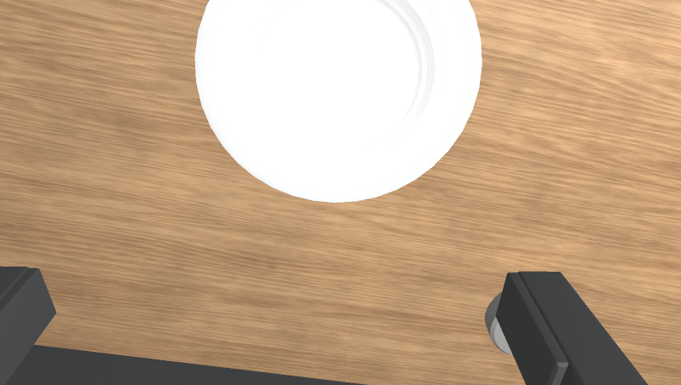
distance the plate near column 337, row 86 to pixel column 487, row 298 (centimetres): 25.2
farther from lens, pixel column 349, row 135 or pixel column 407, row 234: pixel column 407, row 234
closest between pixel column 274, row 356 and the plate near column 337, row 86: plate near column 337, row 86
